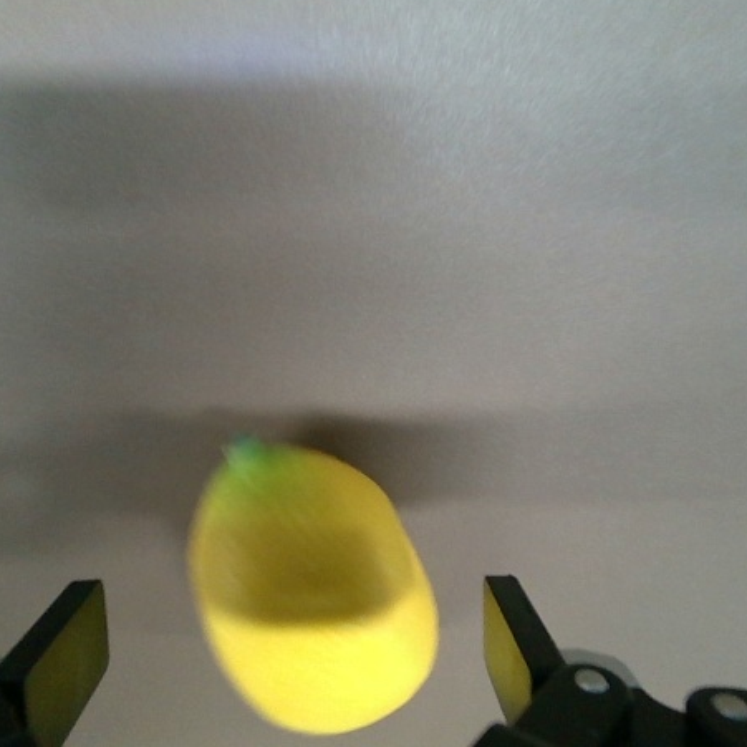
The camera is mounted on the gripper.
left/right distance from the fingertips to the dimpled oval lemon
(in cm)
0.5 centimetres to the right

